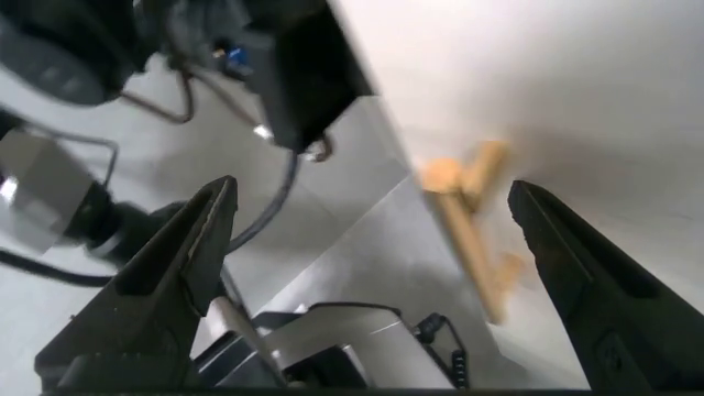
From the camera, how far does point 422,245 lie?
2.894ft

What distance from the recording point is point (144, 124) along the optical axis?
56.6cm

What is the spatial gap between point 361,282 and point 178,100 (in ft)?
1.91

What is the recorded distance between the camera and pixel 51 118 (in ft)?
1.65

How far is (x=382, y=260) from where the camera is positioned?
0.91 metres

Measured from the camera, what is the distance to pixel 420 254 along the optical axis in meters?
0.88

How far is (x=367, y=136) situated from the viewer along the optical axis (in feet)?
2.66

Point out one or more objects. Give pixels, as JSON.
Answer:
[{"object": "handle", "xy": [468, 238]}]

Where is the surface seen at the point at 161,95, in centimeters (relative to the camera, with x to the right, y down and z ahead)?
(-29.4, -15.8, 55.4)

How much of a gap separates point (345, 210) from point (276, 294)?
293 mm

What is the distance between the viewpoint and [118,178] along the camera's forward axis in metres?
0.59

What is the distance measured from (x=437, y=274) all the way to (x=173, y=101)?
2.106 ft

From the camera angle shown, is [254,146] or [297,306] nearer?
[254,146]

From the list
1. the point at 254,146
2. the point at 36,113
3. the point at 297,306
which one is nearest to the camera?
the point at 36,113

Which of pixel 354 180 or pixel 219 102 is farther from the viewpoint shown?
pixel 354 180

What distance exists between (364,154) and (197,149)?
0.36m

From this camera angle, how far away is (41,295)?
0.60m

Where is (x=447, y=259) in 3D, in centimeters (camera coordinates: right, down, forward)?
(22.5, 14.6, 84.1)
